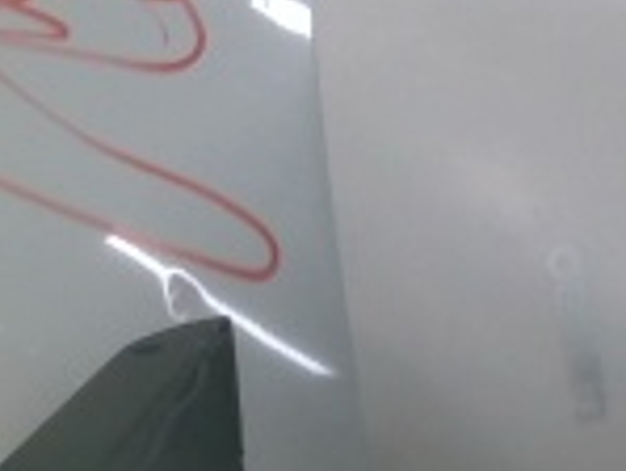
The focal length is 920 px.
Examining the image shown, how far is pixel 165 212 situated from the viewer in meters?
0.172

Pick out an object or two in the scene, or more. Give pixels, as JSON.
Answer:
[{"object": "pale grey eraser", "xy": [602, 334]}]

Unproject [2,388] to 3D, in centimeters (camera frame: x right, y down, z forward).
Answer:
(-5.5, 2.8, 17.5)

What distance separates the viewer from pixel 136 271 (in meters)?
0.172

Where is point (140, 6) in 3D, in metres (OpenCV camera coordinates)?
(-0.030, -0.042, 0.181)

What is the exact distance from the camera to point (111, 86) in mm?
180

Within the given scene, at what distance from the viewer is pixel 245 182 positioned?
0.168 meters

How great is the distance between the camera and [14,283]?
0.179 metres

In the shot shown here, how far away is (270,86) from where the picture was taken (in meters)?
0.170

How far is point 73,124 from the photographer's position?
0.596 feet

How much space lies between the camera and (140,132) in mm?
177
